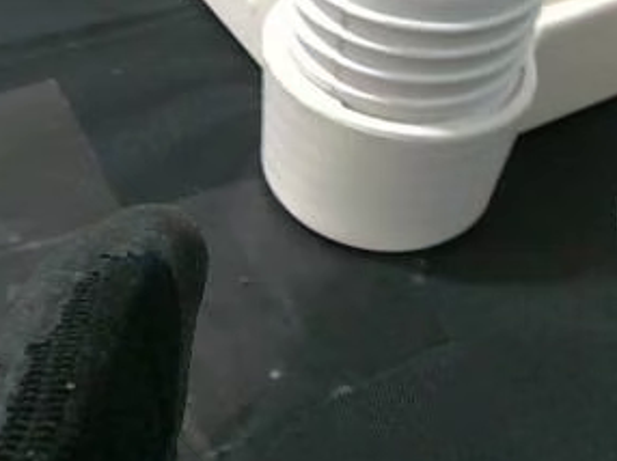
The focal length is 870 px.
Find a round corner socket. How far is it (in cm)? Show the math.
Position in the image: (382, 186)
Opposite edges: (265, 108), (503, 167)
Span in pixels = √((503 - 265)² + (167 - 108)²) = 245 px
Physical span ≈ 5.0 cm
Distance = focal length · physical span / span in pixels = 870 · 5.0 / 245 = 17.8 cm
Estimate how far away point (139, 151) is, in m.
0.205
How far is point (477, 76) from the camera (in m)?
0.151
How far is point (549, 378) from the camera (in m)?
0.176
